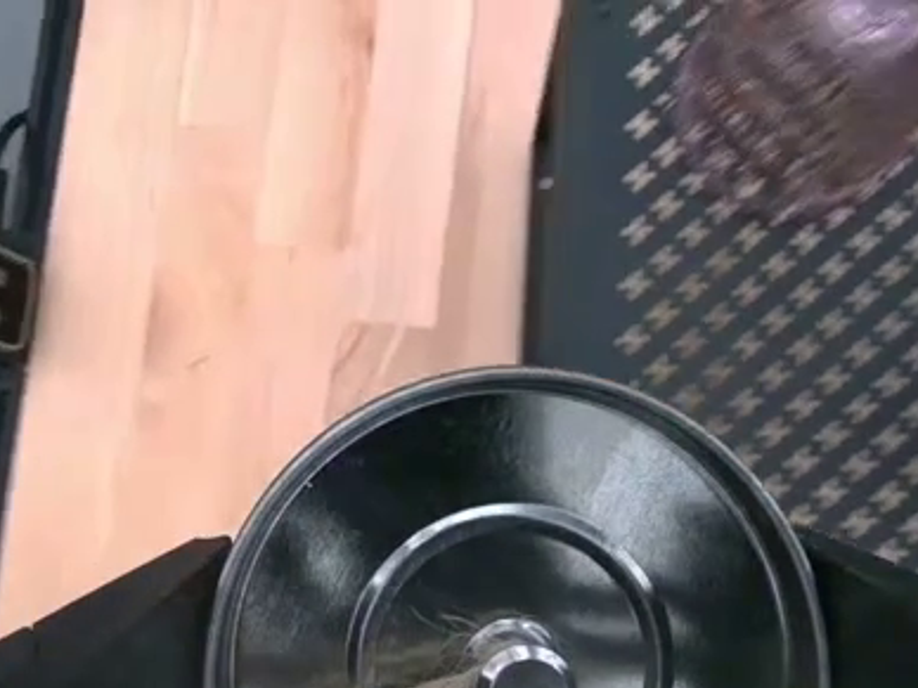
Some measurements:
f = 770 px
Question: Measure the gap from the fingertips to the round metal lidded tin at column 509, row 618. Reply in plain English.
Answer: Distance from the fingertips to the round metal lidded tin at column 509, row 618: 1.2cm.

